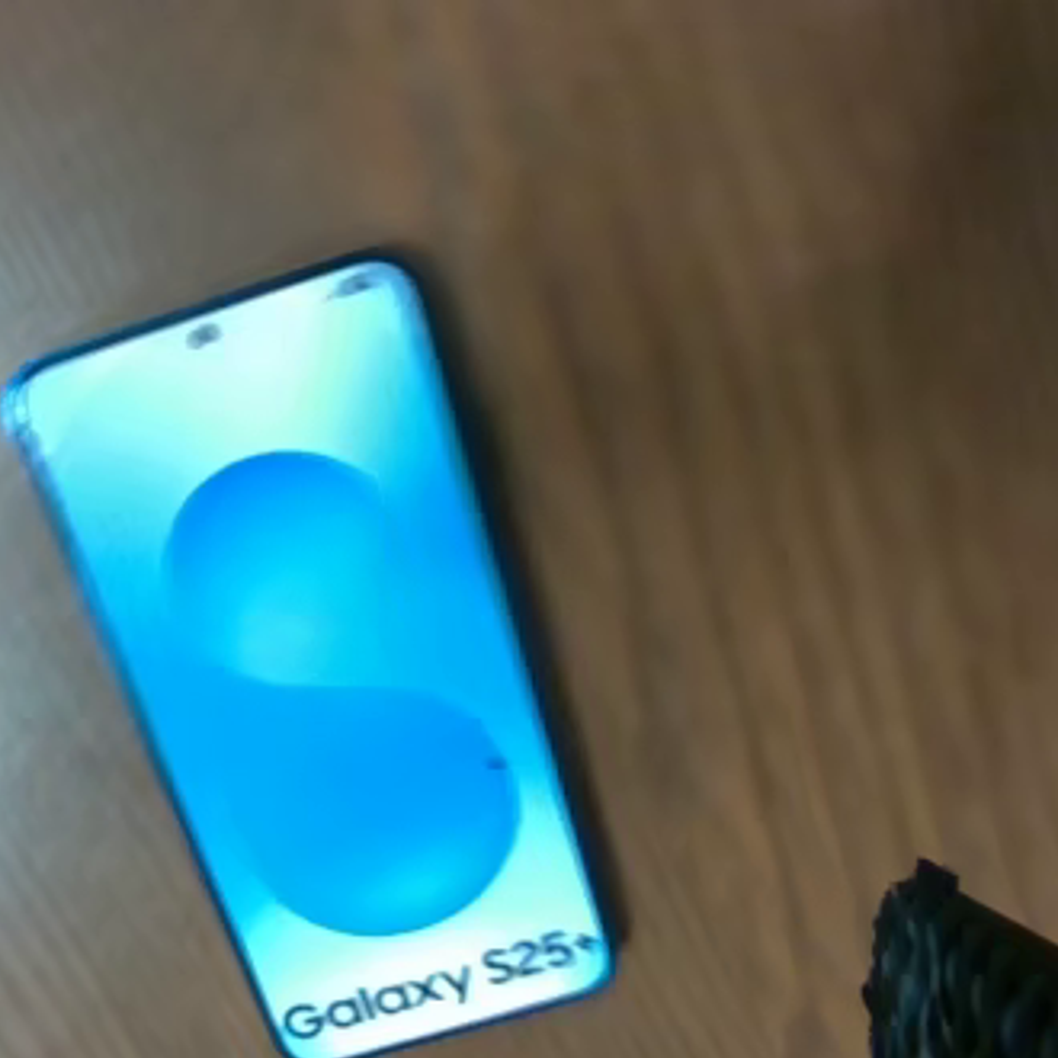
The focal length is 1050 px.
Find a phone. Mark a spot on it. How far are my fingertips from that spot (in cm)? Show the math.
Where the fingertips would meet: pixel (377, 947), depth ~ 9.5 cm
Phone: pixel (238, 444), depth ~ 18.6 cm
Ahead = object depth - fingertip depth = 18.6 - 9.5 = 9.1 cm
Right of the fingertips ~ -2.6 cm
Down from the fingertips ~ -5.8 cm
Straight-line distance = sqrt(ahead**2 + right**2 + down**2) = sqrt(9.1**2 + (-2.6)**2 + (-5.8)**2) = 11.1 cm
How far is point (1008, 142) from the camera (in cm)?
18.5
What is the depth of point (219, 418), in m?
0.18
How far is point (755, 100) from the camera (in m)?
0.18
